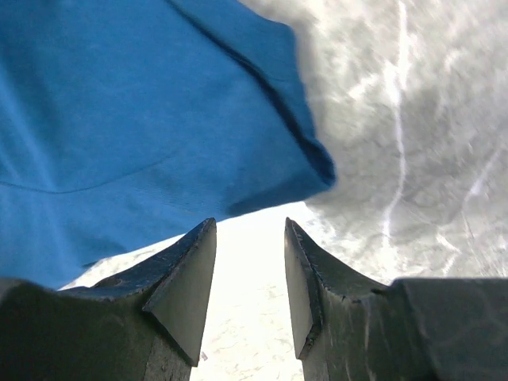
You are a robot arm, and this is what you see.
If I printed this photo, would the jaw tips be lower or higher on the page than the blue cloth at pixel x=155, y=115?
Lower.
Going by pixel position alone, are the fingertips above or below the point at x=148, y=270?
Above.
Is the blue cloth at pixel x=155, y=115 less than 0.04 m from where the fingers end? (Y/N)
N.
